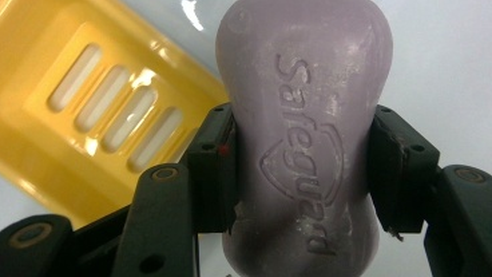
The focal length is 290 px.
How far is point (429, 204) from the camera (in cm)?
7.1
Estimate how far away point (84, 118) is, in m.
0.15
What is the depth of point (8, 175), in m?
0.13
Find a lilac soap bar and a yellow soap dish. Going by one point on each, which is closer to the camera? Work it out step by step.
Lilac soap bar: pixel (304, 122), depth ≈ 6.8 cm
Yellow soap dish: pixel (75, 90), depth ≈ 15.0 cm
Comparison: 6.8 < 15.0
Answer: lilac soap bar
